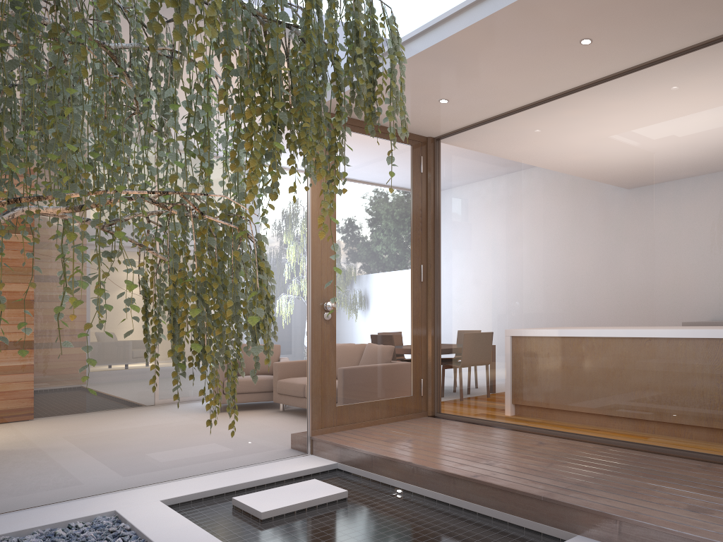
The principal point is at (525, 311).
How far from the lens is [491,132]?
4762 mm

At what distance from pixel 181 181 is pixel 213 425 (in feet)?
5.30

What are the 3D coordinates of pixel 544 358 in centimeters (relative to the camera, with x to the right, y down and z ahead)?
(12, 35, 436)

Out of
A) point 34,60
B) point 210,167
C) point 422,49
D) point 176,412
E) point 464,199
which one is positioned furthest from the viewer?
point 464,199

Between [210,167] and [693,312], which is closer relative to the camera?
[210,167]

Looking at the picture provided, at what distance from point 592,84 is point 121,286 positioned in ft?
10.6

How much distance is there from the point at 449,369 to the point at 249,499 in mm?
2046

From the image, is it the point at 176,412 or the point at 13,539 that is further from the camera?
the point at 176,412

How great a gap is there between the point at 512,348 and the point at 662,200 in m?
1.62

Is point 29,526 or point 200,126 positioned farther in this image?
point 29,526

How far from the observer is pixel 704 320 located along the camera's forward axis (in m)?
3.50

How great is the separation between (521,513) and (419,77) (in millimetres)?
2835

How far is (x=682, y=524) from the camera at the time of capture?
2.42 metres

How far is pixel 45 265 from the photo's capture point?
10.9 feet

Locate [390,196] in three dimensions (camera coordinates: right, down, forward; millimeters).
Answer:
(-1173, -960, 4973)

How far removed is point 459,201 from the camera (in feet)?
16.5

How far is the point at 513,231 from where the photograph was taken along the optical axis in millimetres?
4590

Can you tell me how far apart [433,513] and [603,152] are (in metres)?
2.51

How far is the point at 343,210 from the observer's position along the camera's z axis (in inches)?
183

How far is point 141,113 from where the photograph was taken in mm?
1983

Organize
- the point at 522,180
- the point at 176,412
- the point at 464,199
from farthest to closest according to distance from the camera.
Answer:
the point at 464,199 → the point at 522,180 → the point at 176,412

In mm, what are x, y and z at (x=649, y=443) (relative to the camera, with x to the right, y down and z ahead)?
(783, 837, 3753)

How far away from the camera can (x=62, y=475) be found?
3.36m
